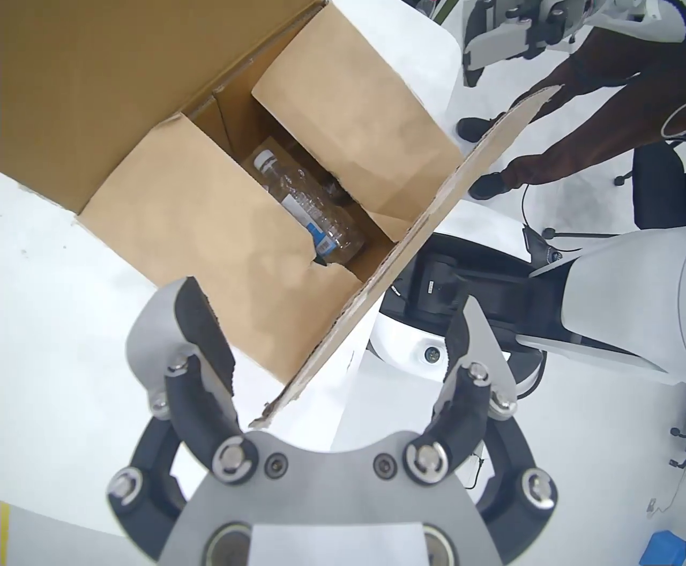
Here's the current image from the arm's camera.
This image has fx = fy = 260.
**Range to point <69, 313>? [centimetres] Roughly is fine. Reply in plain English.**
Somewhere near 32 centimetres.

**Can you tell how far point <485, 296> is from the camera? [centimetres] Roughly is fine. Reply in plain English.**
It's roughly 80 centimetres from the lens.

**How far into the scene is point <159, 392>, counting from the camera? [centimetres] Roughly is fine. Reply in plain English.**
That's 7 centimetres.

**Tell me the distance between point <485, 296> and point <69, 313>. [centimetres] Roughly is fine. Reply in plain English.**
~97 centimetres

**Point <312, 413> to point <214, 275>, how far? [centimetres] Roughly is fine. Reply in plain English.**
roughly 29 centimetres

**What's the camera's distance to point <214, 275>? [centimetres] Roughly is fine. Reply in plain English.**
Approximately 21 centimetres.

**am i right that point <415, 330> is further from camera than point <197, 198>**
yes

